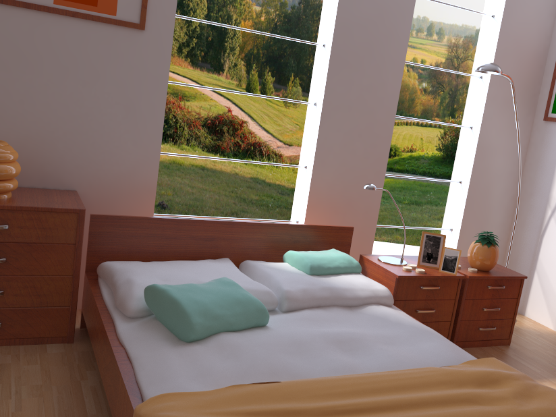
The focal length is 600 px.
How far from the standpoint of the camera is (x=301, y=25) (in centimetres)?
539

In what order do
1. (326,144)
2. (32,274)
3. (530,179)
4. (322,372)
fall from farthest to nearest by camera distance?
(530,179)
(326,144)
(32,274)
(322,372)

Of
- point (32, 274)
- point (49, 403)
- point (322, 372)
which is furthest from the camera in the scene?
point (32, 274)

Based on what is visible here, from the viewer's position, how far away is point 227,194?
5538 millimetres

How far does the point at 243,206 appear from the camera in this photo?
5608mm

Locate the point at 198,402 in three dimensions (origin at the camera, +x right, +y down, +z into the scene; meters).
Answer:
(-0.23, 0.56, 1.73)

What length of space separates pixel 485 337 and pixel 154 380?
7.16 ft

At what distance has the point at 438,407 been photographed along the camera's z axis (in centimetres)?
189

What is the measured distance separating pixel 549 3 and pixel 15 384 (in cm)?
381

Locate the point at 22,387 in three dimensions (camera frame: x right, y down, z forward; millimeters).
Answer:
(-967, 679, 2312)

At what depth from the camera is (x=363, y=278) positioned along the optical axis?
2.97 meters

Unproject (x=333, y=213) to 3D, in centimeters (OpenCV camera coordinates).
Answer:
(34, 3, 361)

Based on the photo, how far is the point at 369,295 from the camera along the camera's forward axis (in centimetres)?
282

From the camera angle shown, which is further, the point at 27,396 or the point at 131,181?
the point at 131,181

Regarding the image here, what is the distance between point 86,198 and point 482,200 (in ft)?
8.46

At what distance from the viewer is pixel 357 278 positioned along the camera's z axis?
9.69 feet

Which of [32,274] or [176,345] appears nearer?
[176,345]

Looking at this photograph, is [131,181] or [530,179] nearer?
[131,181]

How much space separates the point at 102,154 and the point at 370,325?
1.55 metres

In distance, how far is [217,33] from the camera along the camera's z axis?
518 cm

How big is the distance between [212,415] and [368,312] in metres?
1.24

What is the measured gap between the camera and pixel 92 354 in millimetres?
2652

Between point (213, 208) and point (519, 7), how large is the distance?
305cm
